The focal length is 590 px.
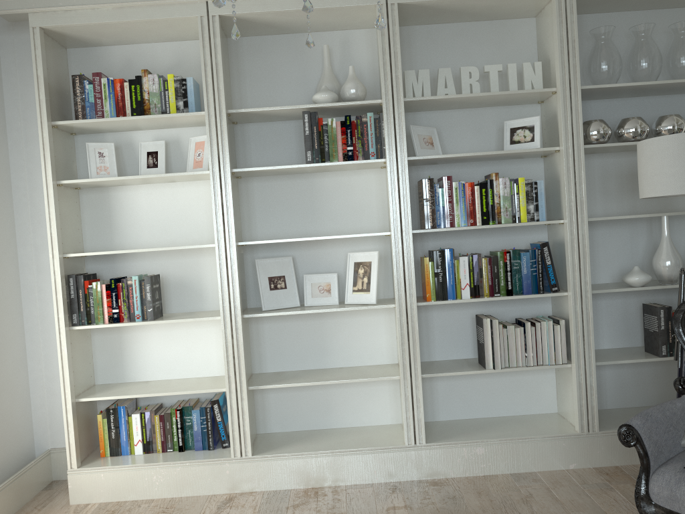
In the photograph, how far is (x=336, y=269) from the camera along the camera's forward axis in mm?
3651

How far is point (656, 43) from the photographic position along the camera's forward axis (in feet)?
11.3

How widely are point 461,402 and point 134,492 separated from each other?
1.98 meters

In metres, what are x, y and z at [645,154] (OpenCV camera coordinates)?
(1.41, -0.48, 2.76)

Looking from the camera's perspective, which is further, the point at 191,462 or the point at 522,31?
the point at 522,31

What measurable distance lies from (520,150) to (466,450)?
1.69 m

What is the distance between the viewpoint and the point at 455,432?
347 cm

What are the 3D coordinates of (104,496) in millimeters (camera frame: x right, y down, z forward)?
(-1322, 1329, 3297)

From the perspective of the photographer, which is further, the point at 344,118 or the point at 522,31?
the point at 522,31

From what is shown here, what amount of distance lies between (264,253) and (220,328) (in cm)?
54

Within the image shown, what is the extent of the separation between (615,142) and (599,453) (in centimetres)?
184

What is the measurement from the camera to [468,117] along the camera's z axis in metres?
3.63

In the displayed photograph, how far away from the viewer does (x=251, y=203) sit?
3.63 m

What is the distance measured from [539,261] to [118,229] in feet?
8.22

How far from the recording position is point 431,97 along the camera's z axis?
3.29m

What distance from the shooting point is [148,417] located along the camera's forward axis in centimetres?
345

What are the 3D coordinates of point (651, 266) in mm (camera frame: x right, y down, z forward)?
(1910, 56, 3669)

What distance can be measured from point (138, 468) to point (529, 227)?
268cm

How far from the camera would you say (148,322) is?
3.32m

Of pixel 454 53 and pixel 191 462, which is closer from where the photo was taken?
pixel 191 462

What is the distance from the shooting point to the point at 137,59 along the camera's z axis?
3.59m
